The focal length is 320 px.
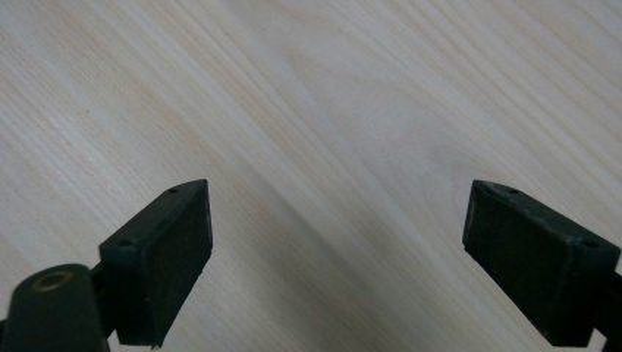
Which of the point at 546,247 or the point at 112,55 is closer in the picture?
the point at 546,247

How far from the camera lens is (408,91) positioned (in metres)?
0.140

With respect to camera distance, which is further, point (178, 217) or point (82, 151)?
point (82, 151)

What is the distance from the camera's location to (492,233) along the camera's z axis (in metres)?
0.084

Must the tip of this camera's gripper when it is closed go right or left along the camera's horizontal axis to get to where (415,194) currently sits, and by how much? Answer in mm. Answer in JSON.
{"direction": "right", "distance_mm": 36}

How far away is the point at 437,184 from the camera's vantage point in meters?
0.137

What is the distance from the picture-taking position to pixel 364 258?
0.430 ft

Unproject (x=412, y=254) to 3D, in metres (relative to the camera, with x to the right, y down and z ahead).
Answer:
(0.043, 0.033, 0.133)

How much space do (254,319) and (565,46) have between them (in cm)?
18.5

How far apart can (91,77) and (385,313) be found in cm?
15.5

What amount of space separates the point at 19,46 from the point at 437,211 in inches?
7.36

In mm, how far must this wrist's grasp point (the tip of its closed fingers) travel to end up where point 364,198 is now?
26

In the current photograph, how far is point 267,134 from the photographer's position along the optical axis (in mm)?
134

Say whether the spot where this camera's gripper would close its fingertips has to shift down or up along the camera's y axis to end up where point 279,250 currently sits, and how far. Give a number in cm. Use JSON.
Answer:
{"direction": "down", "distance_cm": 2.4}

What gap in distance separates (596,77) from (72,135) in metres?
0.232

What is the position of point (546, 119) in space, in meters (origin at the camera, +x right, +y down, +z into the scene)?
(0.107, -0.025, 0.143)

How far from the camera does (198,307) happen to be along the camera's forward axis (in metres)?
0.125

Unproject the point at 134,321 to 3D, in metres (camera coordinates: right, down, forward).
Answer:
(-0.036, 0.030, 0.065)

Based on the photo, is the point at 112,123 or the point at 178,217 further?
the point at 112,123

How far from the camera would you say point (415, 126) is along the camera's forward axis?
0.455ft

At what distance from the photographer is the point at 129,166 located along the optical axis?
0.422ft

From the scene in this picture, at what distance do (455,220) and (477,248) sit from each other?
0.047 metres

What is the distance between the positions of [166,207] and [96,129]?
8.0 centimetres

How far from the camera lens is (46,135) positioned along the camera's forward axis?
0.128m

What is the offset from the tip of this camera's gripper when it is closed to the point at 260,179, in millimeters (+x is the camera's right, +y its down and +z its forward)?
(-29, -5, 19)
